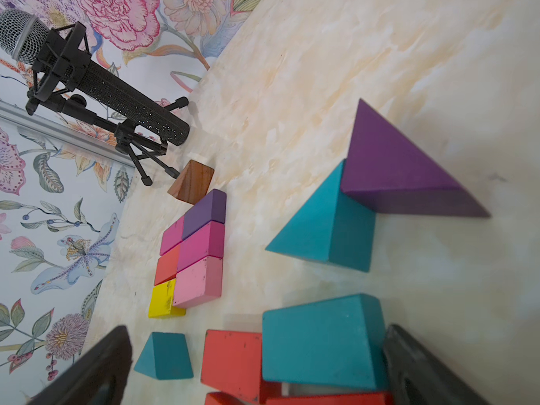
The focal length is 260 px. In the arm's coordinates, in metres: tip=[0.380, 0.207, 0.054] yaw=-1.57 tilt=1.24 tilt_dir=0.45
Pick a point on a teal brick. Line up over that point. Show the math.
Teal brick: pixel (320, 343)
Where the gripper would land: (314, 348)
Error right in the picture ≈ 0.003 m
Error up in the picture ≈ 0.002 m
Picture right, in the arm's axes = (cos(yaw), sin(yaw)) = (cos(-1.57), sin(-1.57)) = (0.001, -1.000)
Picture up, in the arm's axes = (-sin(yaw), cos(yaw)) = (1.000, 0.001)
Move = error right × picture right + error up × picture up = 0.003 × (0.001, -1.000) + 0.002 × (1.000, 0.001) = (0.002, -0.003) m
Goal = tip + move = (0.380, 0.207) + (0.002, -0.003) = (0.382, 0.204) m
Length of the move = √(0.002² + (-0.003)²) = 0.004 m
Lined up before the move (within 0.02 m)? 0.004 < 0.02, so yes
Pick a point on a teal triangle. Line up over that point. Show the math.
Teal triangle: pixel (320, 225)
Where the gripper would land: (314, 348)
Error right in the picture ≈ 0.022 m
Error up in the picture ≈ 0.041 m
Picture right, in the arm's axes = (cos(yaw), sin(yaw)) = (cos(-1.57), sin(-1.57)) = (0.001, -1.000)
Picture up, in the arm's axes = (-sin(yaw), cos(yaw)) = (1.000, 0.001)
Move = error right × picture right + error up × picture up = 0.022 × (0.001, -1.000) + 0.041 × (1.000, 0.001) = (0.041, -0.022) m
Goal = tip + move = (0.380, 0.207) + (0.041, -0.022) = (0.421, 0.185) m
Length of the move = √(0.041² + (-0.022)²) = 0.047 m
Lined up before the move (within 0.02 m)? 0.047 ≥ 0.02, so no
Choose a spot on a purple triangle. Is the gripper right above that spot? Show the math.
Purple triangle: pixel (389, 168)
Where the gripper would land: (314, 348)
Error right in the picture ≈ 0.054 m
Error up in the picture ≈ 0.051 m
Picture right, in the arm's axes = (cos(yaw), sin(yaw)) = (cos(-1.57), sin(-1.57)) = (0.001, -1.000)
Picture up, in the arm's axes = (-sin(yaw), cos(yaw)) = (1.000, 0.001)
Move = error right × picture right + error up × picture up = 0.054 × (0.001, -1.000) + 0.051 × (1.000, 0.001) = (0.051, -0.054) m
Goal = tip + move = (0.380, 0.207) + (0.051, -0.054) = (0.431, 0.153) m
Length of the move = √(0.051² + (-0.054)²) = 0.074 m
Lined up (within 0.02 m)? 0.074 ≥ 0.02, so no
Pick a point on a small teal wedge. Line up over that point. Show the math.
Small teal wedge: pixel (164, 357)
Where the gripper would land: (314, 348)
Error right in the picture ≈ -0.145 m
Error up in the picture ≈ 0.000 m
Picture right, in the arm's axes = (cos(yaw), sin(yaw)) = (cos(-1.57), sin(-1.57)) = (0.001, -1.000)
Picture up, in the arm's axes = (-sin(yaw), cos(yaw)) = (1.000, 0.001)
Move = error right × picture right + error up × picture up = -0.145 × (0.001, -1.000) + 0.000 × (1.000, 0.001) = (0.000, 0.145) m
Goal = tip + move = (0.380, 0.207) + (0.000, 0.145) = (0.380, 0.352) m
Length of the move = √(0.000² + 0.145²) = 0.145 m
Lined up before the move (within 0.02 m)? 0.145 ≥ 0.02, so no
